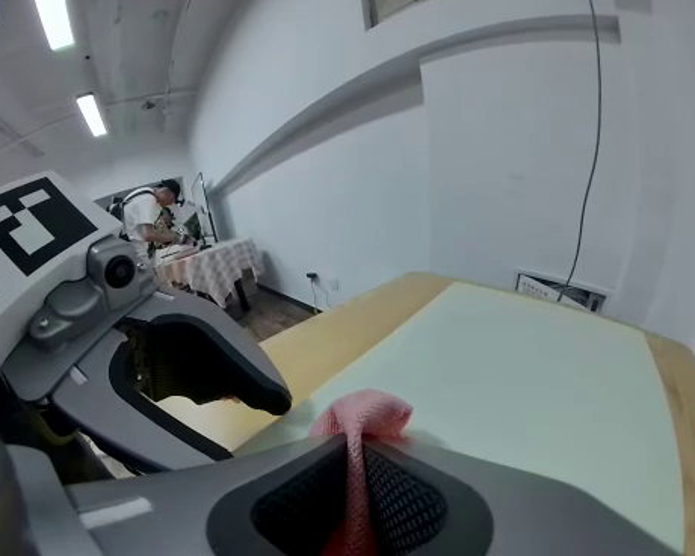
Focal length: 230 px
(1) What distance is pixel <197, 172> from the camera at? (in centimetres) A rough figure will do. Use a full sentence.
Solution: In camera coordinates, pixel <197, 172> has a depth of 358 cm.
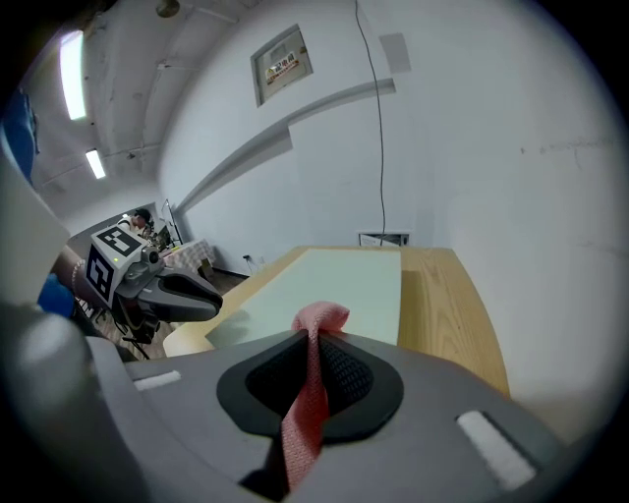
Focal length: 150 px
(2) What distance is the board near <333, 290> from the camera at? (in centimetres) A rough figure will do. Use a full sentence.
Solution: In camera coordinates, the board near <333, 290> has a depth of 24 cm.
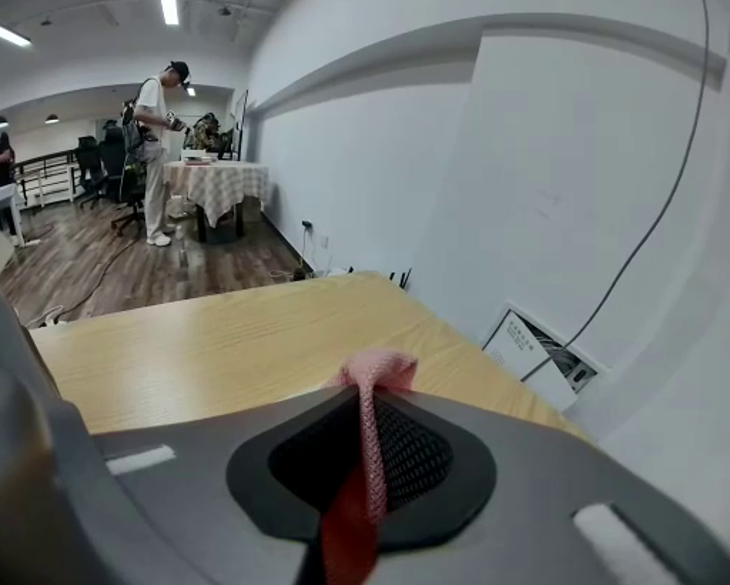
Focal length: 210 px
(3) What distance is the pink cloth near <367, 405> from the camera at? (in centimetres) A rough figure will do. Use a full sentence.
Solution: In camera coordinates, the pink cloth near <367, 405> has a depth of 10 cm.
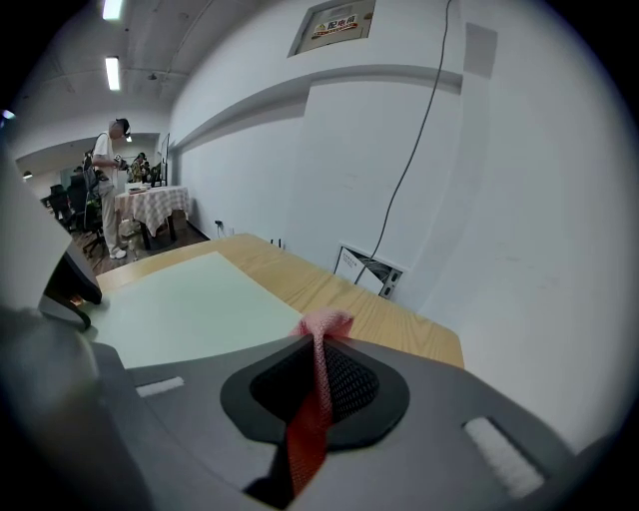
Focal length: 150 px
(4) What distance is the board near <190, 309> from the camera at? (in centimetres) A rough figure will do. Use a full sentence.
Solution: In camera coordinates, the board near <190, 309> has a depth of 11 cm.
